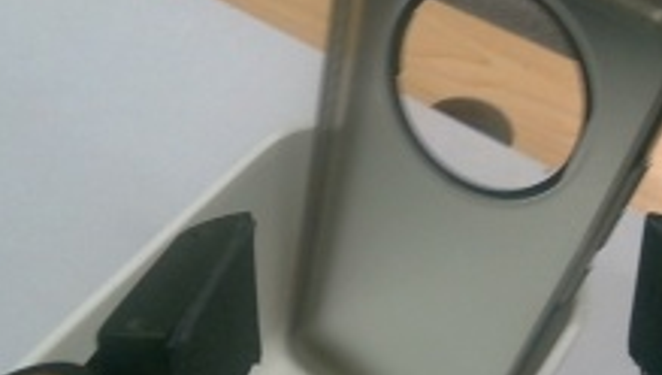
Where in the image do you see the phone case, and how far from the camera (in meters)?

column 473, row 276, 0.167 m

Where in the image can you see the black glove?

Black glove not visible.

